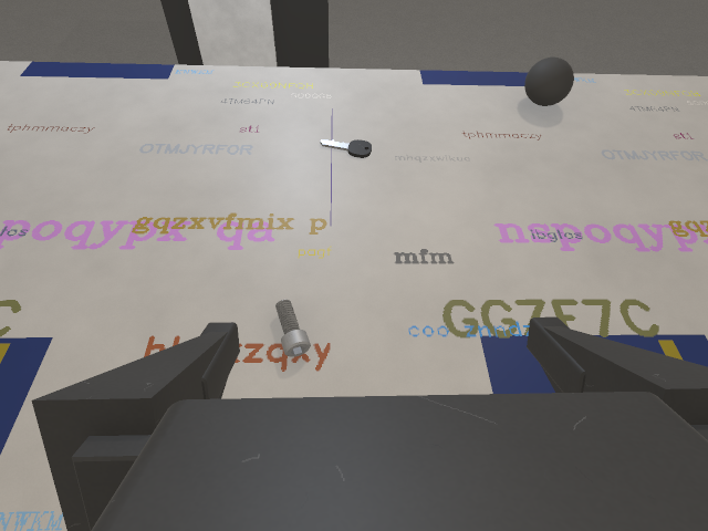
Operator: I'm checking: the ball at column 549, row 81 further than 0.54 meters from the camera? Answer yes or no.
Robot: no
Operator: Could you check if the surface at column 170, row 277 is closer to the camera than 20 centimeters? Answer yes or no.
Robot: no
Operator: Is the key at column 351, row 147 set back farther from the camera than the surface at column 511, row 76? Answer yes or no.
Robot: no
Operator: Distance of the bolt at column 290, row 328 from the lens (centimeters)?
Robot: 25.4
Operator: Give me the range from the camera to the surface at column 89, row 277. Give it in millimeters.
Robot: 286
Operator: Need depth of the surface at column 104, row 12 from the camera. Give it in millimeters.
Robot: 2124
